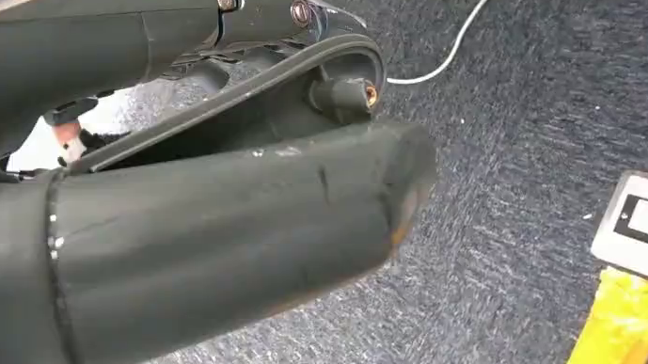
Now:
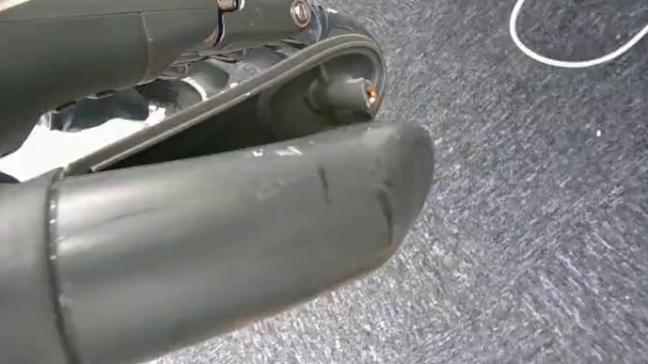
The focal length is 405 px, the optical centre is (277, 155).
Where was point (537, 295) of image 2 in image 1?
[475, 268]
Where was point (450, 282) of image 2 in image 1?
[405, 289]
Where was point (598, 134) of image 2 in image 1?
[462, 121]
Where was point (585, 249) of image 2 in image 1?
[492, 213]
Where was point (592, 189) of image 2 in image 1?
[476, 164]
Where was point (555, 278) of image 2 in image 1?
[481, 247]
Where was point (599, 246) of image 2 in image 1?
[500, 206]
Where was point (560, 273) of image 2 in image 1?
[482, 241]
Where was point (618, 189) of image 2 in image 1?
[493, 157]
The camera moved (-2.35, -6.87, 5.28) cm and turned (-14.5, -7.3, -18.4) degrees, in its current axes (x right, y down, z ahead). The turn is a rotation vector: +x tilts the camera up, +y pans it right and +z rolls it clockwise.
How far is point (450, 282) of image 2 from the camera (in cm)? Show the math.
In image 1: (405, 289)
Lens distortion: small
Corrected for the turn = (405, 289) rotated by (14.5, 7.3, 18.4) degrees = (421, 227)
Disparity in y = 227 - 282 = -55 px
Pixels from centre = 227 - 155 = 72 px
Depth = (focal length · move down - pixels from centre · move ahead) / disparity = (405 · (-6.87) - 72 · 5.28) / (-55) = (-2782.35 - 380.16) / (-55) = -3162.51 / (-55) = 57.5 cm
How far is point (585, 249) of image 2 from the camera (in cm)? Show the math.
In image 1: (492, 213)
Lens distortion: small
Corrected for the turn = (492, 213) rotated by (14.5, 7.3, 18.4) degrees = (541, 189)
Disparity in y = 189 - 249 = -60 px
Pixels from centre = 189 - 155 = 34 px
Depth = (focal length · move down - pixels from centre · move ahead) / disparity = (405 · (-6.87) - 34 · 5.28) / (-60) = (-2782.35 - 179.52) / (-60) = -2961.87 / (-60) = 49.4 cm
